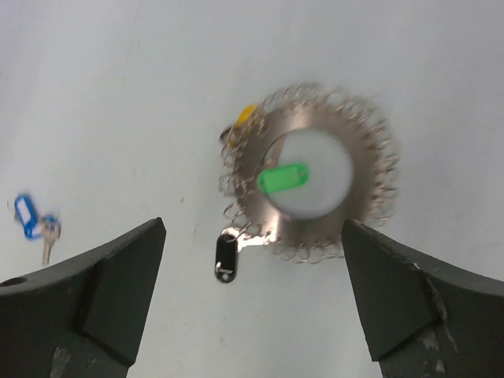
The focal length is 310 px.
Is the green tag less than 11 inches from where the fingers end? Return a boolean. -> true
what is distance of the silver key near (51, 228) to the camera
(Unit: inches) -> 14.7 inches
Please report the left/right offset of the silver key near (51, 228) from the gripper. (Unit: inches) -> left: 9.8 inches
